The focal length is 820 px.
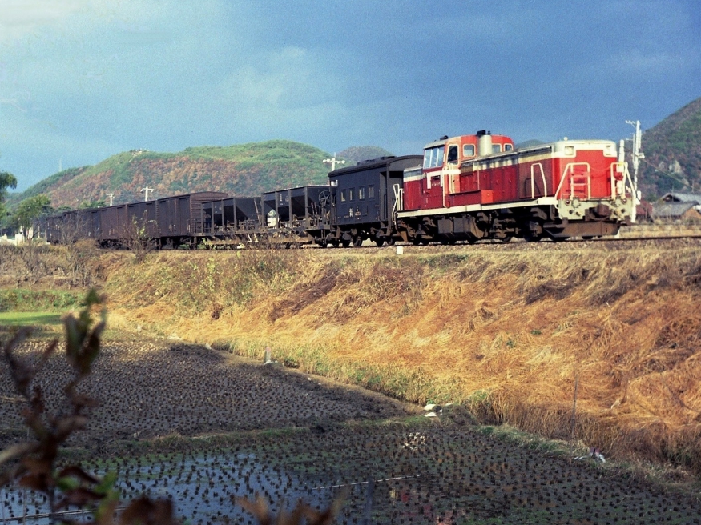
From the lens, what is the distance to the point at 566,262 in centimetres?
1858

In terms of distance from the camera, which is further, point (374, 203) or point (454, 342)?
point (374, 203)

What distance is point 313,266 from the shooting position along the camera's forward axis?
93.2 feet

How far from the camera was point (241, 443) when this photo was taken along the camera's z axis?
503 inches

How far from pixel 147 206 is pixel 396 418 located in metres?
39.5

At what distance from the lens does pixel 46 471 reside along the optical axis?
1.73 m

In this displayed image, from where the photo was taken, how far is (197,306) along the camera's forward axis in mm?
31984

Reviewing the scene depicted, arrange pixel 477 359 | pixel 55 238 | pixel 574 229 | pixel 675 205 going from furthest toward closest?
pixel 675 205 → pixel 55 238 → pixel 574 229 → pixel 477 359

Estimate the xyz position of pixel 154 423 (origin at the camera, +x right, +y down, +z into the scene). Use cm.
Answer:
(-338, 278, 1410)

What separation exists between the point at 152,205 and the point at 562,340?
38.9 meters

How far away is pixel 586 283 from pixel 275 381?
7276 mm

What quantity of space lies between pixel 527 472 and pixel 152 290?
97.1 feet

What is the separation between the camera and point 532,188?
909 inches

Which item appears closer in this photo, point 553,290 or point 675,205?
point 553,290

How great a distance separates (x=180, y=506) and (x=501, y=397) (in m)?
7.19

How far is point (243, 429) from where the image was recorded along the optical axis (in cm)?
1371

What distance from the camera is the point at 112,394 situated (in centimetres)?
1689

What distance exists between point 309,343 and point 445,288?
4.05m

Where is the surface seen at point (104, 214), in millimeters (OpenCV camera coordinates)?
(-17009, -3352, 56711)

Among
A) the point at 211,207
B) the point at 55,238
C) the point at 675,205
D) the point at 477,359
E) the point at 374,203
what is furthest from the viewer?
the point at 675,205

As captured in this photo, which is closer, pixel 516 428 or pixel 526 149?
pixel 516 428

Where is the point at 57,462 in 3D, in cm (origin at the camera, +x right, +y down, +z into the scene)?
(-400, 273, 1120)

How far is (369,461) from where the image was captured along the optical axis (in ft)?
38.4
